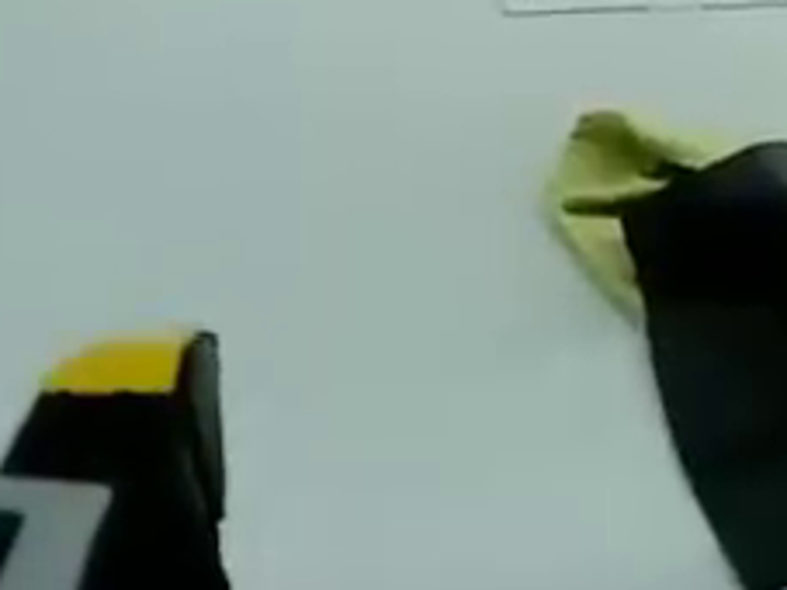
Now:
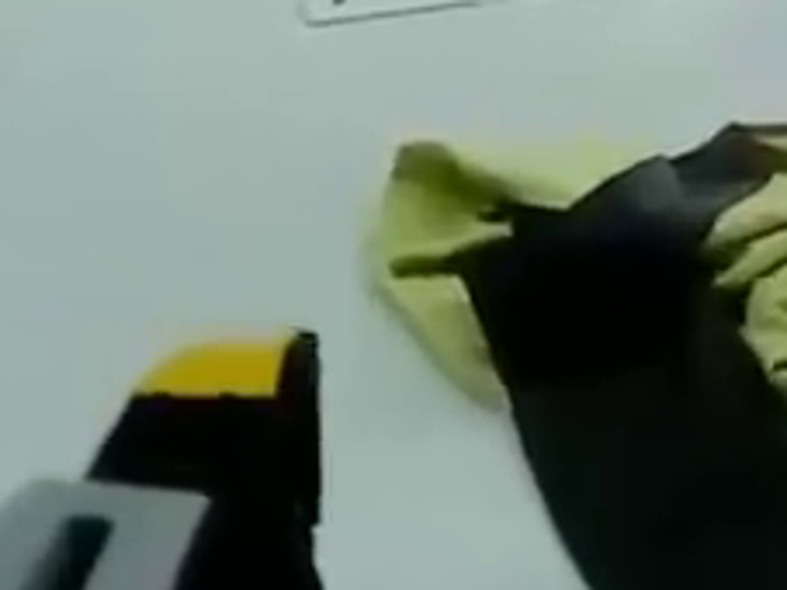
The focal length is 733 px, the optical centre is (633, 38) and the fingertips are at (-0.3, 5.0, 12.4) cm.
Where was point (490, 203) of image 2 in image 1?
[653, 163]
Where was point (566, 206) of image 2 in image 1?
[703, 167]
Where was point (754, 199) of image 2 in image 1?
out of view
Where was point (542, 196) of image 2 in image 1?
[690, 158]
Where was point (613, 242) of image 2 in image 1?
[747, 204]
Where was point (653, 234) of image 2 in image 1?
[780, 201]
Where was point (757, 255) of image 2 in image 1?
out of view
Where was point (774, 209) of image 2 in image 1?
out of view
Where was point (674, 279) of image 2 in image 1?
out of view
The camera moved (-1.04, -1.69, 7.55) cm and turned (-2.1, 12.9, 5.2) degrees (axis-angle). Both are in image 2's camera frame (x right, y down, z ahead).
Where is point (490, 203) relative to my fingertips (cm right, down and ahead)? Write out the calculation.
Same point in image 1: (653, 163)
Lens distortion: small
Corrected for the turn = (653, 163) rotated by (2.1, -12.9, -5.2) degrees = (497, 143)
Shift in y = 143 − 203 = -60 px
Pixels from centre = 143 − 38 = 105 px
Depth = (focal length × move down − pixels from centre × move ahead) ÷ shift = (733 × (-1.69) − 105 × 7.55) ÷ (-60) = (-1238.77 − 792.75) ÷ (-60) = -2031.52 ÷ (-60) = 33.9 cm
Right of the camera ≈ -6.8 cm
Down from the camera ≈ 7.8 cm
From the fingertips = (right, down, depth) − fingertips = (-6.8, 7.8, 33.9) − (-0.3, 5.0, 12.4) = (-6.5, 2.8, 21.5) cm
Between the fingers? no
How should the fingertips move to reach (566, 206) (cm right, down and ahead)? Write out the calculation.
Same point in image 1: (703, 167)
Lens distortion: small
Corrected for the turn = (703, 167) rotated by (2.1, -12.9, -5.2) degrees = (548, 140)
Shift in y = 140 − 206 = -66 px
Pixels from centre = 140 − 38 = 102 px
Depth = (focal length × move down − pixels from centre × move ahead) ÷ shift = (733 × (-1.69) − 102 × 7.55) ÷ (-66) = (-1238.77 − 770.1) ÷ (-66) = -2008.87 ÷ (-66) = 30.4 cm
Right of the camera = (x − centre x) × depth ÷ focal length = (566 − 633) × 30.4 ÷ 733 = -2.8 cm
Down from the camera = (y − centre y) × depth ÷ focal length = (206 − 38) × 30.4 ÷ 733 = 7.0 cm
From the fingertips = (right, down, depth) − fingertips = (-2.8, 7.0, 30.4) − (-0.3, 5.0, 12.4) = (-2.5, 2.0, 18.0) cm
Between the fingers? no
